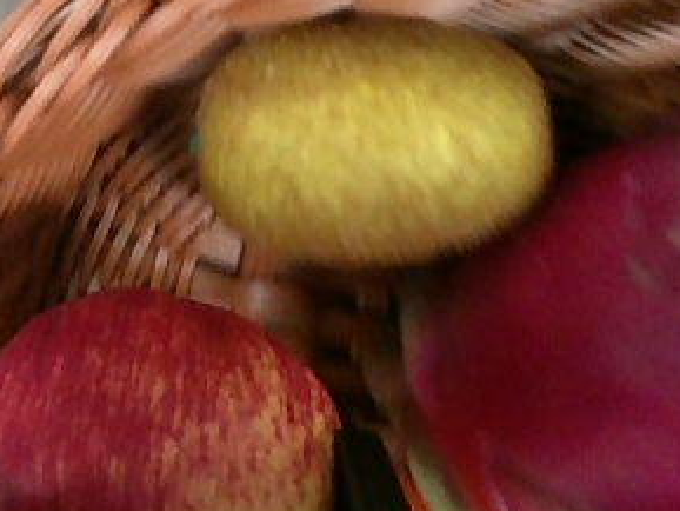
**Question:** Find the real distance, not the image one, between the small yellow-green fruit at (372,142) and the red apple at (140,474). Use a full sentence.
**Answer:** The distance of the small yellow-green fruit at (372,142) from the red apple at (140,474) is about 0.066 meters.

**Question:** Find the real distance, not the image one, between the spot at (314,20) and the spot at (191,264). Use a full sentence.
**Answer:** The distance of the spot at (314,20) from the spot at (191,264) is about 0.076 meters.

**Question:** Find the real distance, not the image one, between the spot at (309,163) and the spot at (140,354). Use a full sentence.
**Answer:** The distance of the spot at (309,163) from the spot at (140,354) is about 0.043 meters.

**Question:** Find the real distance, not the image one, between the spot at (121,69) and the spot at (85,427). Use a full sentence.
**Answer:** The distance of the spot at (121,69) from the spot at (85,427) is about 0.061 meters.

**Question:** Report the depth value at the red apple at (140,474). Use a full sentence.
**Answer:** From where the picture was taken, the red apple at (140,474) is about 0.132 meters away.

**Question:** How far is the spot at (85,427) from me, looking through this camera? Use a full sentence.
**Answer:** The spot at (85,427) lies at roughly 0.133 meters from the camera.

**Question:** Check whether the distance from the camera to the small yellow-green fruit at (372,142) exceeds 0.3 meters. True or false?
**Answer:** false

